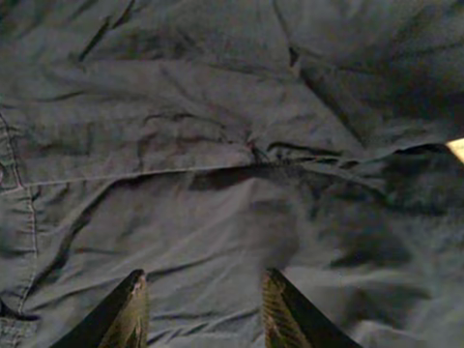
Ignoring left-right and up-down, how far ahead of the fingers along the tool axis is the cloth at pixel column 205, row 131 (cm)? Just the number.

12.9

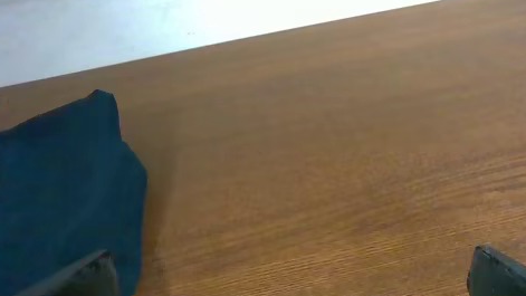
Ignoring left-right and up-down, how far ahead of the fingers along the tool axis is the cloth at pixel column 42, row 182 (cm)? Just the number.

17.9

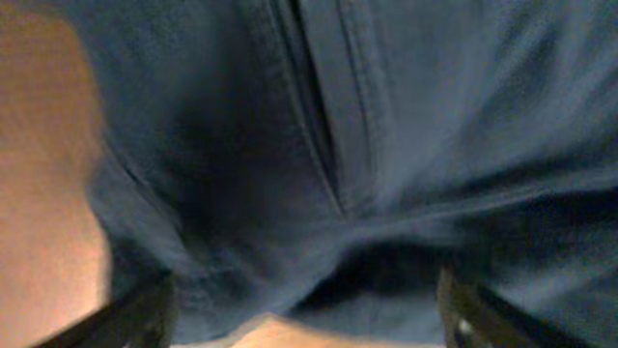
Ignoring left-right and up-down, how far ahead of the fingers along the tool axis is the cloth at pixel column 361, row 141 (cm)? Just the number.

8.9

